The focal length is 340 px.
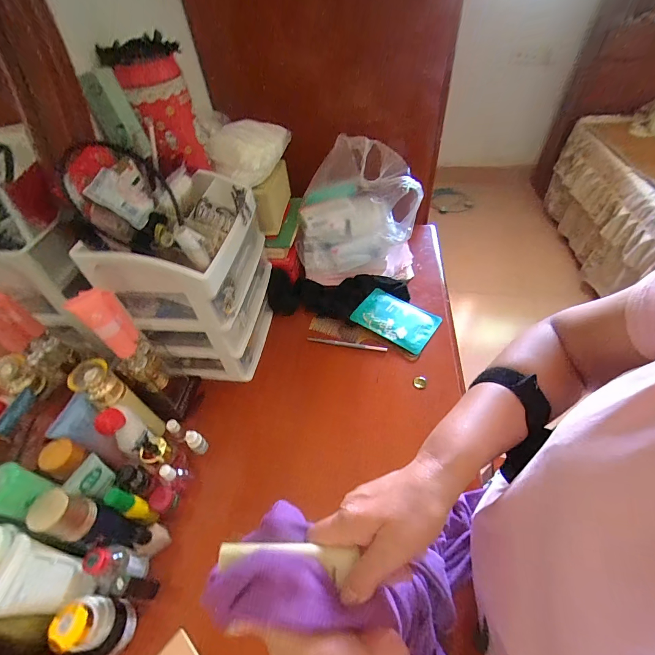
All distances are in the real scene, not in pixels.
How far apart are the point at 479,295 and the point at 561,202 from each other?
0.634 m

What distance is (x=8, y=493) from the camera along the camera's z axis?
0.331 meters

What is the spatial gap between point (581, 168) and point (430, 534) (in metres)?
2.112

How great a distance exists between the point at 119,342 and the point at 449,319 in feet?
1.773

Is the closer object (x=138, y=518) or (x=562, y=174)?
(x=138, y=518)

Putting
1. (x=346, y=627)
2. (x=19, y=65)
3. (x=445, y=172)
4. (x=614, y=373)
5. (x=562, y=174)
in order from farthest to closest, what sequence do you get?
(x=445, y=172), (x=562, y=174), (x=19, y=65), (x=614, y=373), (x=346, y=627)

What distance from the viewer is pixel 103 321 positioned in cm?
40.0

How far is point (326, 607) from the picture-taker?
0.769 feet

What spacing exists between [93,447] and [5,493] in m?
0.103

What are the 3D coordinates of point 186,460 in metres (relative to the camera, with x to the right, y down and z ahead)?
(-0.206, 0.194, 0.498)

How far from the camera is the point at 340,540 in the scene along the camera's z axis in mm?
258

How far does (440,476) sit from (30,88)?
58.3 centimetres

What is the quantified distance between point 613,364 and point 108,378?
0.542m

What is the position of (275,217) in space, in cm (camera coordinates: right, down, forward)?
(-10.0, -21.2, 65.9)

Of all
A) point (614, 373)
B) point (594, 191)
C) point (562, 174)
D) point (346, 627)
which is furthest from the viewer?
point (562, 174)

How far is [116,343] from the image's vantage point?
422 millimetres

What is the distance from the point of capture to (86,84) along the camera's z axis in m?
0.451

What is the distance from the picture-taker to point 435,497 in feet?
0.819

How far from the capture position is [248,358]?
569mm

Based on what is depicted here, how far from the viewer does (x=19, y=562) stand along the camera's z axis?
31.0cm

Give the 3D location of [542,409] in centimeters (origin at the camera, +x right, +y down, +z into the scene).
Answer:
(18.4, 7.1, 29.3)

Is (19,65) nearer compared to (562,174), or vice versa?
(19,65)
